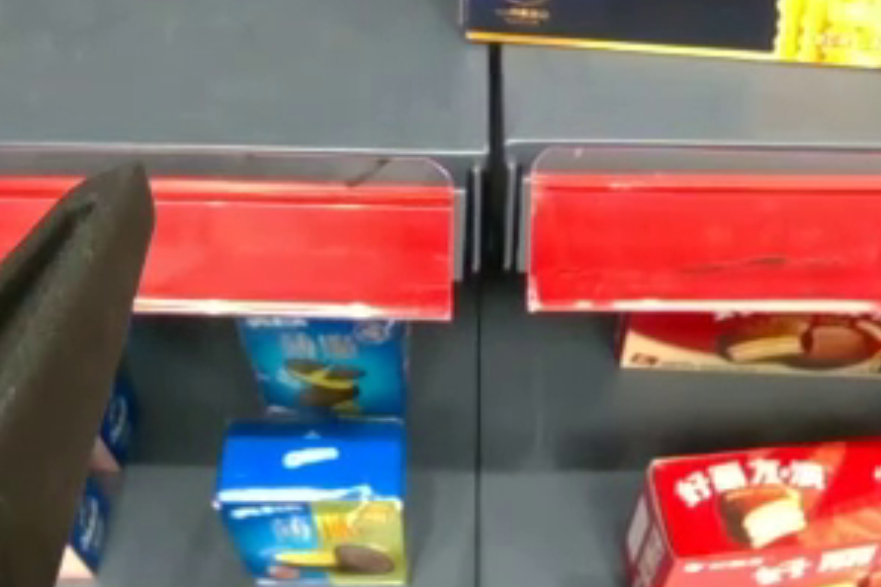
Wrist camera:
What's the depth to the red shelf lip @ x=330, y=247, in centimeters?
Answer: 26.5 centimeters.
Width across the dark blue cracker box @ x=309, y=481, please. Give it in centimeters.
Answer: 9.7 centimeters.
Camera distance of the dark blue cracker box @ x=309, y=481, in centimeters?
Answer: 50.3 centimeters.
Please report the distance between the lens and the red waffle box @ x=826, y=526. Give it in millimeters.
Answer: 504 millimeters.
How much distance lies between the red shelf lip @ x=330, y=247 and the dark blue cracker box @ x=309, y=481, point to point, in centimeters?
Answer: 27.3 centimeters.
